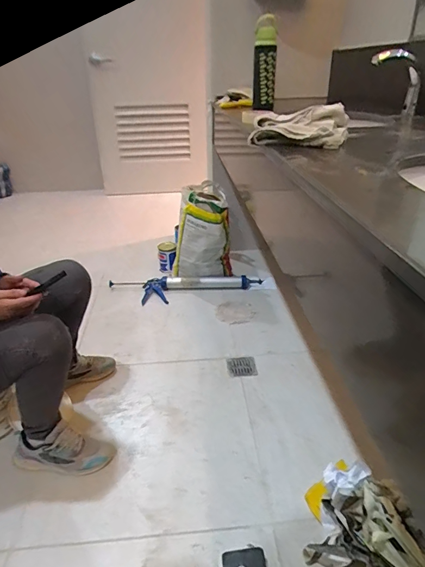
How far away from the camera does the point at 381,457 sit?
1438 millimetres

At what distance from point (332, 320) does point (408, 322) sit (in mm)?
349

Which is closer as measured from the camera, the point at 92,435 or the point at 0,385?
the point at 0,385

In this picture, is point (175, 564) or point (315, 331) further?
point (315, 331)

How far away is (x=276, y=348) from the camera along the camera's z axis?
148.4 cm

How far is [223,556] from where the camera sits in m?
0.849

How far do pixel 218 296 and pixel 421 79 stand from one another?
116.2cm

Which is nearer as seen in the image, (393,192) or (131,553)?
(131,553)

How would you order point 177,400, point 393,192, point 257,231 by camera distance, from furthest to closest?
1. point 257,231
2. point 393,192
3. point 177,400

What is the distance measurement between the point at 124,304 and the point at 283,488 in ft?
3.631

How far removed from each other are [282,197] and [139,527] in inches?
64.54

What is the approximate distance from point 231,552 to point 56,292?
2.588ft

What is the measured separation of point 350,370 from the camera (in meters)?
1.638

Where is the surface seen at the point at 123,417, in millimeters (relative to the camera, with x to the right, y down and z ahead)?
(-282, 426, 1216)

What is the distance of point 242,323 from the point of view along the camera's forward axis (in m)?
1.669

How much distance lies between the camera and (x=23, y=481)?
1.045 m

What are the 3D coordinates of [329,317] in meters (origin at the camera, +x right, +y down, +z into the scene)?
(0.558, 0.162, 1.823)

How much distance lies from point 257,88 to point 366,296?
0.975 metres

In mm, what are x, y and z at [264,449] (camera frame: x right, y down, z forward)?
(147, 467, 1081)

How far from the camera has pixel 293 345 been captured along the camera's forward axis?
57.88 inches

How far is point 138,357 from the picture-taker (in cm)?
146.9

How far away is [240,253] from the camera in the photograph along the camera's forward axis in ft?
7.356

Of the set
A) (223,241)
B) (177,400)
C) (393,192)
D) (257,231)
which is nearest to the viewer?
(177,400)
